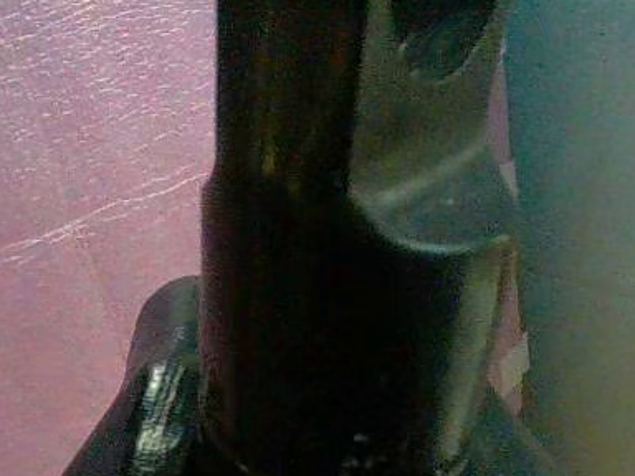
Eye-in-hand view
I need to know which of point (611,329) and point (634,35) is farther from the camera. Point (611,329).
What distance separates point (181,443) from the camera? 61 millimetres.
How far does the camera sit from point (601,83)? 490 millimetres.
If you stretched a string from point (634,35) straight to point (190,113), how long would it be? 307 millimetres.
